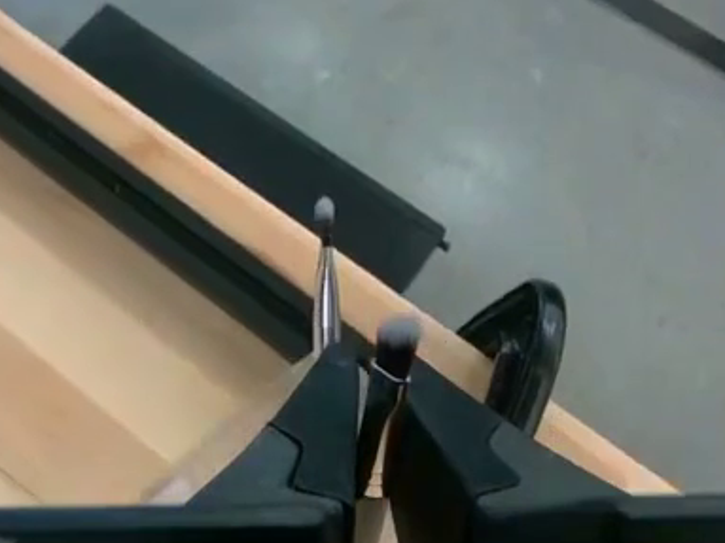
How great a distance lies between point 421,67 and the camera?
125.1 centimetres

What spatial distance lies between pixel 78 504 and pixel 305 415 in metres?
0.162

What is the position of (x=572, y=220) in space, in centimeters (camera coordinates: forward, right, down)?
(118.8, 39.2, -9.6)

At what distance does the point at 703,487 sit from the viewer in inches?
42.17

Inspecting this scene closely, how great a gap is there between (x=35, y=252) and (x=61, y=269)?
12 millimetres

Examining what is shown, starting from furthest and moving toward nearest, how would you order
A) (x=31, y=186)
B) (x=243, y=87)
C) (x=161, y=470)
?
(x=243, y=87), (x=31, y=186), (x=161, y=470)

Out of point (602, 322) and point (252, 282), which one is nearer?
point (252, 282)

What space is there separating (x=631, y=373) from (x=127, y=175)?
1078 millimetres

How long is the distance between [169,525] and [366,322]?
0.612 feet

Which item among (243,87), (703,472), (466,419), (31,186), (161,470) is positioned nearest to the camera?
(466,419)

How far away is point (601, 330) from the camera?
3.714 feet

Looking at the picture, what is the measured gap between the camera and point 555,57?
4.217 feet

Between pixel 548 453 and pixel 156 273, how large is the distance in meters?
0.183

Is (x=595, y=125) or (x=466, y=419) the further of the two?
(x=595, y=125)

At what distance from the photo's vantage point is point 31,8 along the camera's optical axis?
1211 millimetres

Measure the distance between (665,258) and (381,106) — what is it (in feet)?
1.983

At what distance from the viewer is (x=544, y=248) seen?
45.92 inches

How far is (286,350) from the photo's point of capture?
217 mm

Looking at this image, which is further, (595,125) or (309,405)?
(595,125)

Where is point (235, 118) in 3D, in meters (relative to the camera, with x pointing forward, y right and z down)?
(1.186, -0.249, -0.299)

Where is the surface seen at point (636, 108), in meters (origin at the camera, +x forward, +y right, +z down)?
(1.268, 0.546, -0.326)

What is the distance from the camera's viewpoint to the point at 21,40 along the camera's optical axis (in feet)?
0.778

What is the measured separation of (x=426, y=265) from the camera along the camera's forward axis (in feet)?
3.721
